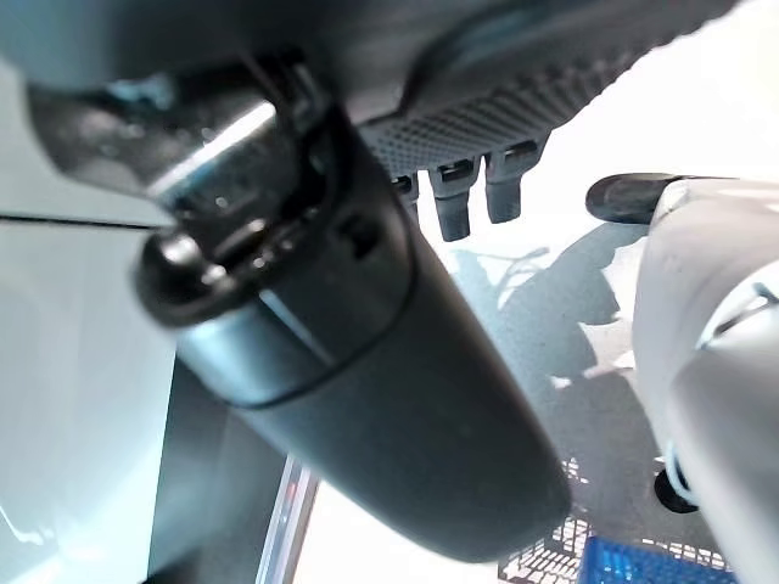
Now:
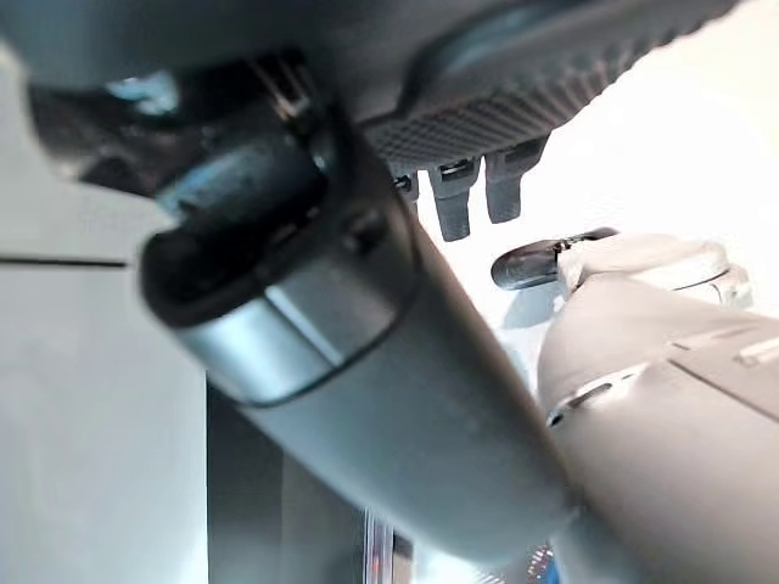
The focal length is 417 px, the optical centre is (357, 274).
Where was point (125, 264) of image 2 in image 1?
hidden
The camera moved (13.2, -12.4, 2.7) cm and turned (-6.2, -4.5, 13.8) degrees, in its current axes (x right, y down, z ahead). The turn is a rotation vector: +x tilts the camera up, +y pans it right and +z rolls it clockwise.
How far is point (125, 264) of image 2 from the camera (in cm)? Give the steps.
In image 1: hidden, so can't triangulate
Estimated depth ~ 58.5 cm
